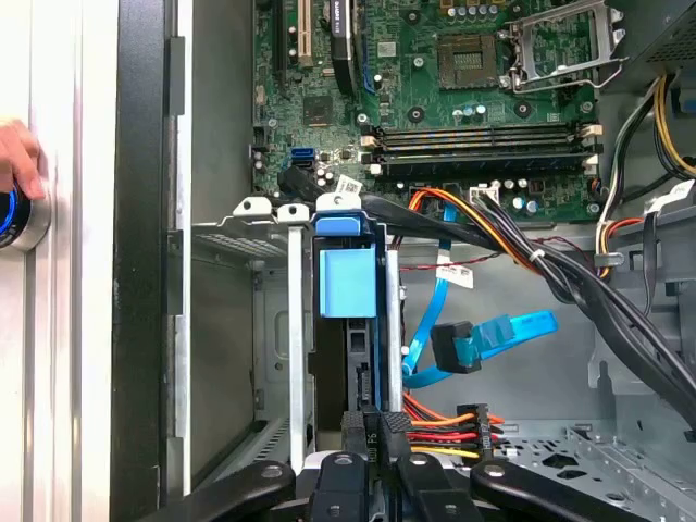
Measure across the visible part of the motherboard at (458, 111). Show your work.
Actual span: about 24.3 cm
Edge pixels: (255, 111), (595, 111)
Apparent span = 595 - 255 = 340 px
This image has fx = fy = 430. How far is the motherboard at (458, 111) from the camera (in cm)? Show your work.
Depth = focal length * actual span / apparent span = 430 * 24.3 / 340 = 30.7 cm
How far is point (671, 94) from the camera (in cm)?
30.5
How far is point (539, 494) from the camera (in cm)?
9.8
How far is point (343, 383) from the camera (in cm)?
16.7
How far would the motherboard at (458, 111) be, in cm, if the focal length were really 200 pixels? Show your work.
Depth = focal length * actual span / apparent span = 200 * 24.3 / 340 = 14.3 cm
